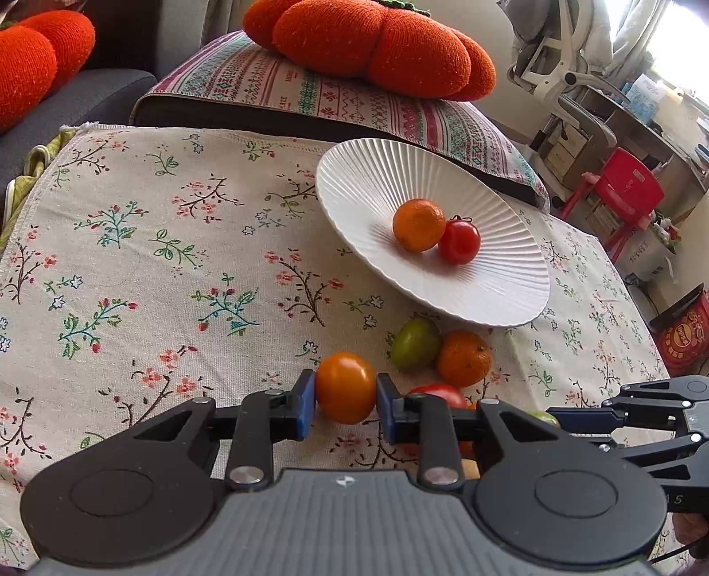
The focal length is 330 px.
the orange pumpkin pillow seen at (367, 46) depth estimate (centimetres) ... 27.7
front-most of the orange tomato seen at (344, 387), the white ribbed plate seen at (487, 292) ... orange tomato
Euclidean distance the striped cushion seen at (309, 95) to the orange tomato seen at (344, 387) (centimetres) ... 31.7
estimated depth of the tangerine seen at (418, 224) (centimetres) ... 23.7
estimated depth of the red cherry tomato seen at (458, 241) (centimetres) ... 25.2
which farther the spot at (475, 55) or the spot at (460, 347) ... spot at (475, 55)
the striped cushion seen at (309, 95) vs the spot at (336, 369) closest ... spot at (336, 369)
